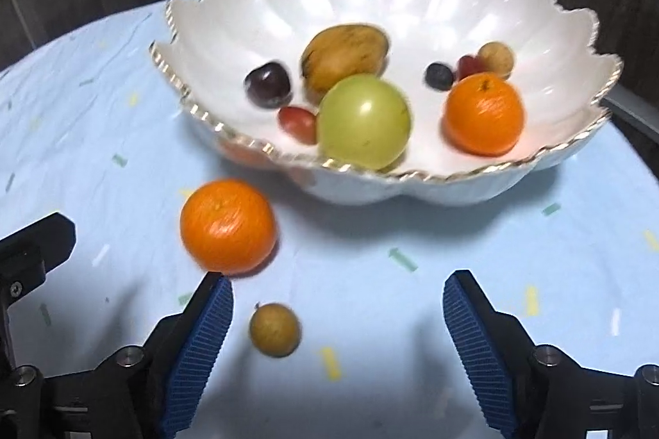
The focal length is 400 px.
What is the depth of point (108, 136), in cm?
24.6
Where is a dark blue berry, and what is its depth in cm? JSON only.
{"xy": [439, 76], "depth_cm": 25.0}
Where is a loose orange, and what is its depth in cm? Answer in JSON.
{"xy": [229, 225], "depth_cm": 16.5}
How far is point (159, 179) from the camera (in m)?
0.221
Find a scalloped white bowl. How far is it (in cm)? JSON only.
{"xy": [575, 65], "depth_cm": 21.3}
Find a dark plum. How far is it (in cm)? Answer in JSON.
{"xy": [268, 84], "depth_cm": 23.5}
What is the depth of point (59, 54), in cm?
32.5
